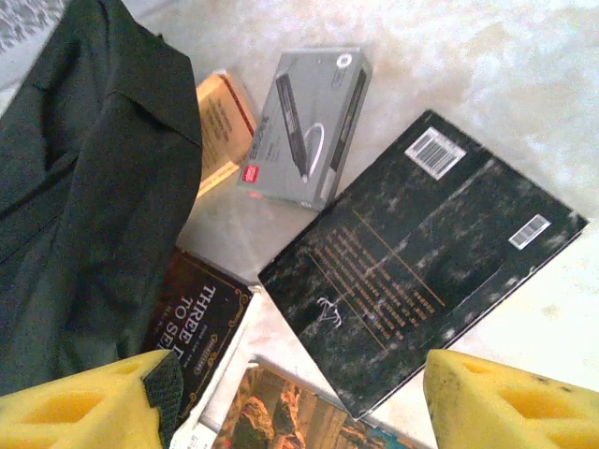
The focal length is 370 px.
To crop the dark brown book located at <201, 323> out of this picture while leaving the black book located at <412, 263> in, which edge, right or left, should the crop come from?
Left

If the robot clears objects from left to right in the image, which does it pick first, the black book located at <412, 263> or the dark brown book located at <201, 323>?
The dark brown book

If the gripper shifted slightly right, as seen from its camera, would its distance to the orange book located at <226, 131> become smaller or larger?
Larger

Counting pixel rows from the top of the image, which of the orange book located at <226, 131> or the black book located at <412, 263> has the lower row index?
The orange book

Without any mirroring error, which side of the gripper does the orange book located at <226, 131> show up on in the camera image, left or right?
Left

